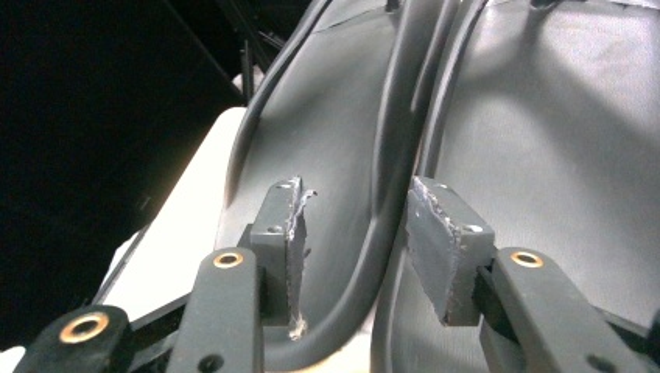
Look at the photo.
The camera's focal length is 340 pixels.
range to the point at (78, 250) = 1.085 meters
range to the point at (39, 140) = 0.945 meters
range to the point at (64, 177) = 1.011 meters
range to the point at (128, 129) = 1.136 meters
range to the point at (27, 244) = 0.971 meters
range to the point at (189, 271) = 0.419 meters
